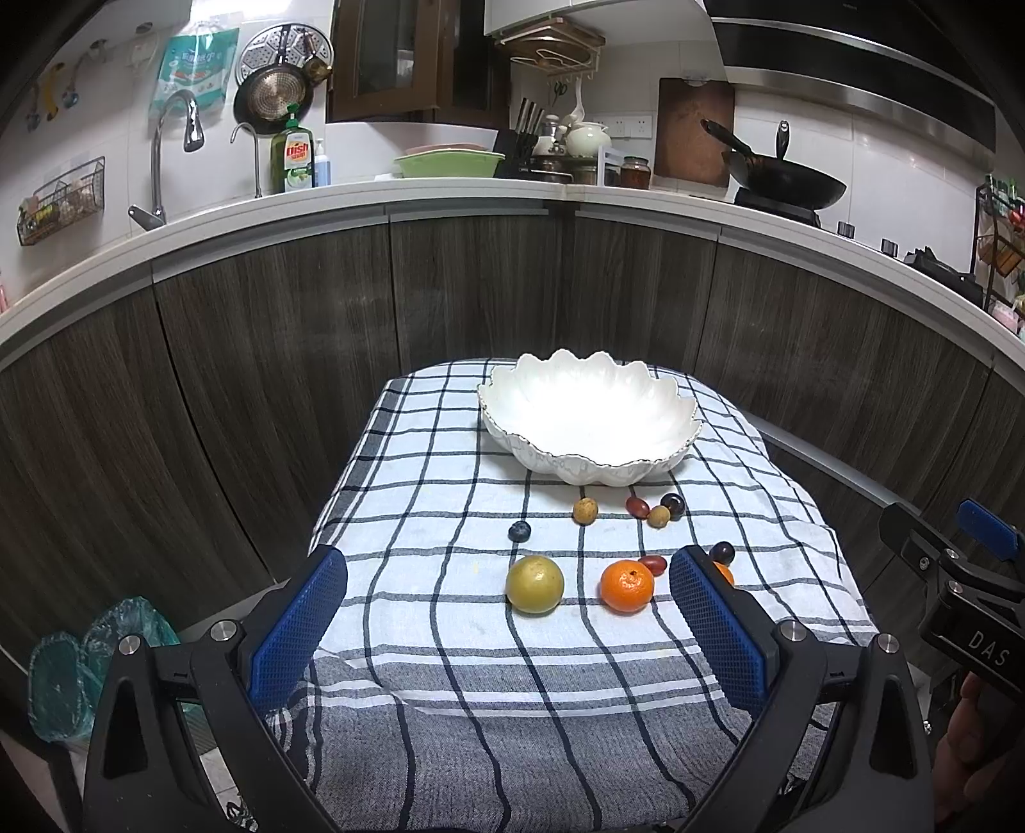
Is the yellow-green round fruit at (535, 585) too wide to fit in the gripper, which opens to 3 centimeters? Yep
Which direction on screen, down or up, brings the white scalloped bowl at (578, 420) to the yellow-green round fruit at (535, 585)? down
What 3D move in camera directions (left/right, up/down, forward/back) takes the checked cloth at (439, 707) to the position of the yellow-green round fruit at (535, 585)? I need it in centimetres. 7.2 right; 8.3 up; 5.1 forward
